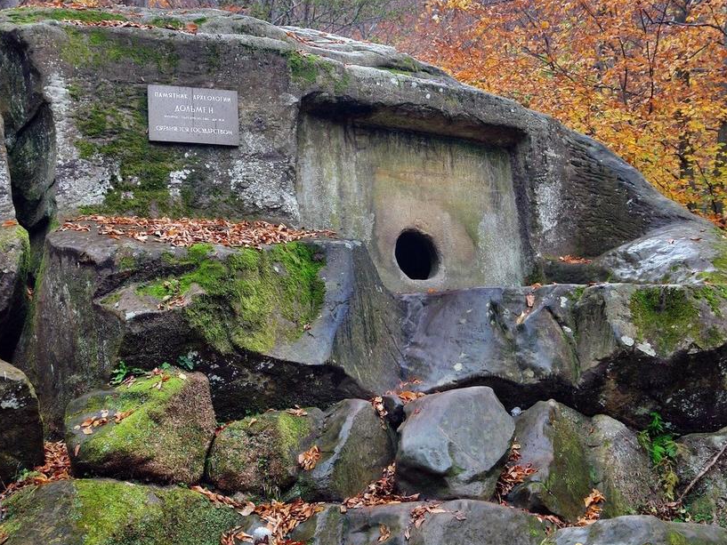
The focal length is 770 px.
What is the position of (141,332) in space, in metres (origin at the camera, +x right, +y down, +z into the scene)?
(-1.48, 0.40, 5.12)

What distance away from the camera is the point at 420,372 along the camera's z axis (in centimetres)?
636

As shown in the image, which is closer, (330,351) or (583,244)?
(330,351)

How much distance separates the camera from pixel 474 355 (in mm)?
6294

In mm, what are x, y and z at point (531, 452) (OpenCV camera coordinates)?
(1178, 1265, 5403)

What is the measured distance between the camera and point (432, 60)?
690 inches

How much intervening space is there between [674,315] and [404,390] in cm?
221

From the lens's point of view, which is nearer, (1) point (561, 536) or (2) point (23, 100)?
(1) point (561, 536)

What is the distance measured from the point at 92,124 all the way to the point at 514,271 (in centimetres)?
460

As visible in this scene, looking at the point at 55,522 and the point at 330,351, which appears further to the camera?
the point at 330,351

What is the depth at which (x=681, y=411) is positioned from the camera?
6036 mm

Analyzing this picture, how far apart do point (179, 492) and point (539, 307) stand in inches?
131

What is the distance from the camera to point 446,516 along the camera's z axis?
4.49 meters

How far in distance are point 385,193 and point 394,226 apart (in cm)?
36

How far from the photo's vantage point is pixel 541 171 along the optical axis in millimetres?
8688

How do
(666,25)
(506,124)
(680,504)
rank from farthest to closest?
(666,25) > (506,124) > (680,504)

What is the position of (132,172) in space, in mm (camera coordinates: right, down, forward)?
(-1984, -855, 6614)

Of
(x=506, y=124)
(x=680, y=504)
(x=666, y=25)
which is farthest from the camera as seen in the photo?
(x=666, y=25)

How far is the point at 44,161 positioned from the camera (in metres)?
6.67

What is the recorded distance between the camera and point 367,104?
7.59 meters

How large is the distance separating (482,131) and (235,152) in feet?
9.43

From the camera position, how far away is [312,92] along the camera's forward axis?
7.30 m

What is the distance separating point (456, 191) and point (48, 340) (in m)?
4.52
